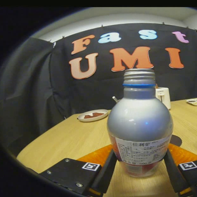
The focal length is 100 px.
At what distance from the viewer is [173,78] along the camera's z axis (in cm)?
56.9

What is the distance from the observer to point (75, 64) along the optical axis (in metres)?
0.837

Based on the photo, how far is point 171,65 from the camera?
22.08 inches

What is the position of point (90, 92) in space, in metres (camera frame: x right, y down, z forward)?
(-0.063, -0.050, 0.820)

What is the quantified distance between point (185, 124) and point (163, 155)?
0.783ft

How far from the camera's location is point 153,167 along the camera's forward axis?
7.9 centimetres

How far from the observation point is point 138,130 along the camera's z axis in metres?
0.068

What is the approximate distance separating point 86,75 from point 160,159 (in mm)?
808

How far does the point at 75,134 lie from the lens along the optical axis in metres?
0.384

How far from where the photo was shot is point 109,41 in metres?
0.711

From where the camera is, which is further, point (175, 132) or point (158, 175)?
point (175, 132)

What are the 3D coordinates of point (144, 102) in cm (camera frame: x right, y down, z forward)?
(3.6, 0.4, 7.5)

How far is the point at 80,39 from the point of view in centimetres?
79.9

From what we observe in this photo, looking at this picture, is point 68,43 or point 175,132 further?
point 68,43

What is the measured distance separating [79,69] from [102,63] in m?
0.203

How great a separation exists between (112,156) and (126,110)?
0.214 feet

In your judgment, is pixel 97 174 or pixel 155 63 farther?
pixel 155 63

